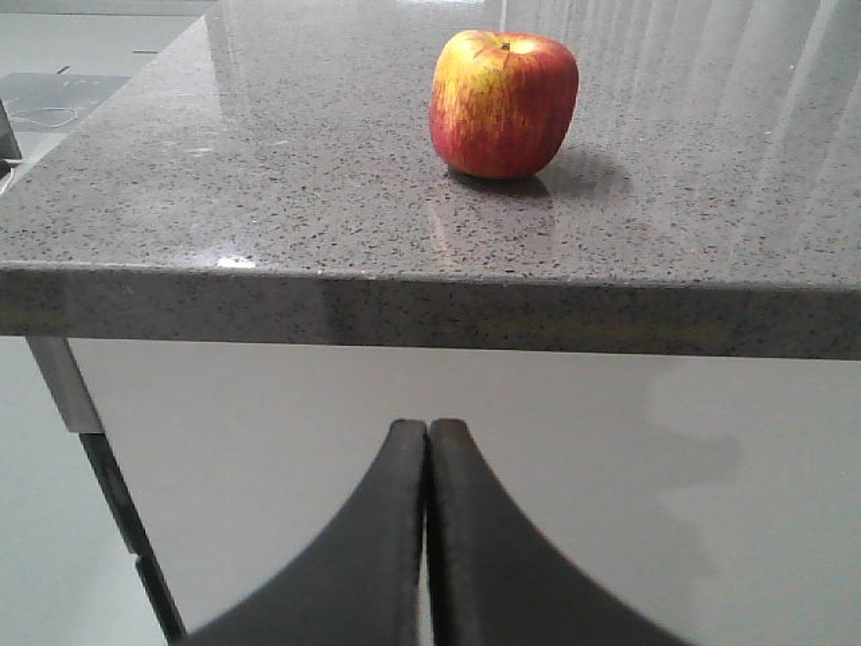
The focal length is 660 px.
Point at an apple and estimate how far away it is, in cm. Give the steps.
Location: (503, 97)
Opposite edges: (492, 178), (512, 33)
Size in the image = sqrt((512 - 492)^2 + (178 - 33)^2) = 146 px
Physical size ≈ 7.2 cm
Distance from the camera = focal length * physical size / size in the image = 660 * 7.2 / 146 = 32.5 cm
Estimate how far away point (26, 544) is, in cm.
111.2
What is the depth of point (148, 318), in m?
0.286
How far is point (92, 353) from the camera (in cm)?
30.5
